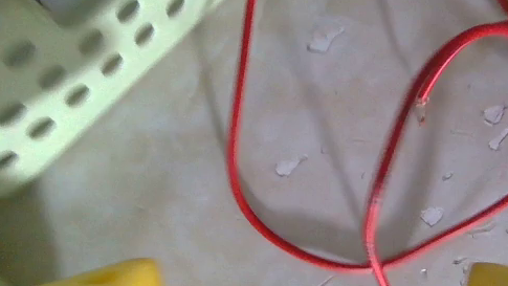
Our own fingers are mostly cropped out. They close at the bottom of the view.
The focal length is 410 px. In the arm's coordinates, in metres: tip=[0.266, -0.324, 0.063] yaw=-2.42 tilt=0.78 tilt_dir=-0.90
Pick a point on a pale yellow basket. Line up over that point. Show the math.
Pale yellow basket: pixel (51, 77)
Where the gripper would land: (304, 278)
Gap right in the image ≈ -0.074 m
Gap up in the image ≈ 0.054 m
Image right, in the arm's axes = (cos(yaw), sin(yaw)) = (cos(-2.42), sin(-2.42)) = (-0.751, -0.661)
Image up, in the arm's axes = (-sin(yaw), cos(yaw)) = (0.661, -0.751)
Move = gap right × image right + gap up × image up = -0.074 × (-0.751, -0.661) + 0.054 × (0.661, -0.751) = (0.091, 0.008) m
Target = tip + move = (0.266, -0.324) + (0.091, 0.008) = (0.357, -0.316) m
Distance to move = √(0.091² + 0.008²) = 0.091 m
Lined up already (within 0.02 m)? 0.091 ≥ 0.02, so no
